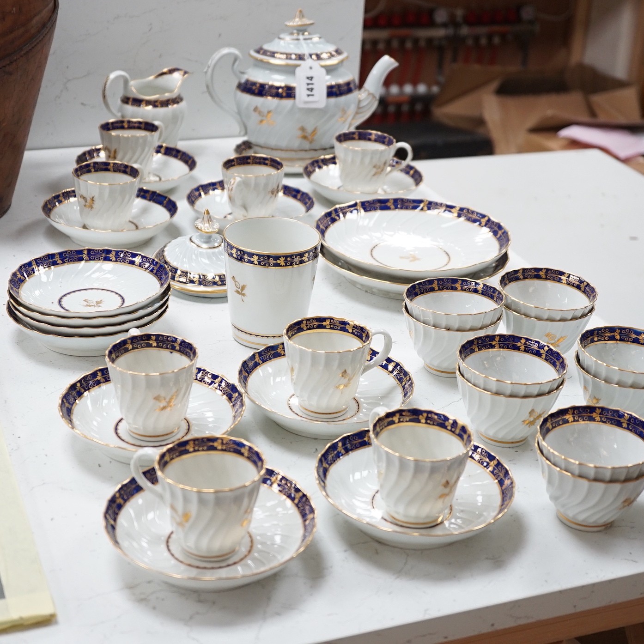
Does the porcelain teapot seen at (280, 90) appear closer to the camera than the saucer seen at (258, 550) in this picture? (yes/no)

no

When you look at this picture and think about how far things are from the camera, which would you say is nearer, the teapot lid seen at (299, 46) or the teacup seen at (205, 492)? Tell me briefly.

The teacup, by the look of it.

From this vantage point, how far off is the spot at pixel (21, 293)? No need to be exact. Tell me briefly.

Roughly 1.2 metres from the viewpoint.

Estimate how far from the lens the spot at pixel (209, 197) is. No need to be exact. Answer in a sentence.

That's 1.4 metres.

